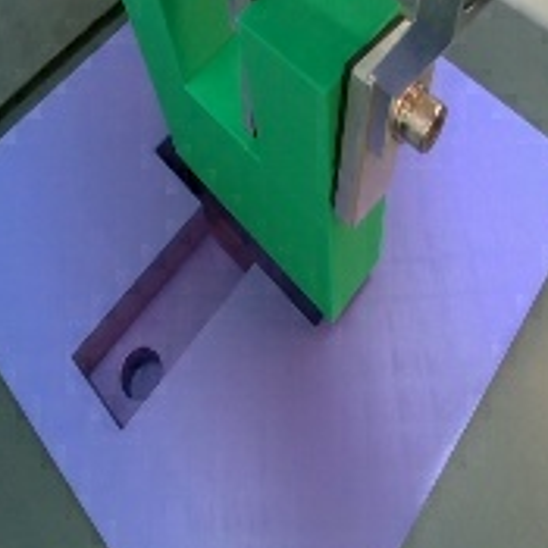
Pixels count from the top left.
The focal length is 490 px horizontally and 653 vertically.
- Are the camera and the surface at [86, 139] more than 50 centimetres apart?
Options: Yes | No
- No
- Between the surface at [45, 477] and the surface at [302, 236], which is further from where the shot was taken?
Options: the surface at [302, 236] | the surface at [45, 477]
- the surface at [45, 477]
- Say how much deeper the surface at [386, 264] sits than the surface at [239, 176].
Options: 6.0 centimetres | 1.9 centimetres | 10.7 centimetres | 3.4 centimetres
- 3.4 centimetres
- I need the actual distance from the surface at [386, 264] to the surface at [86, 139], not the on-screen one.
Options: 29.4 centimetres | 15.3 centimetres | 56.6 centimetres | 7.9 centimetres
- 15.3 centimetres
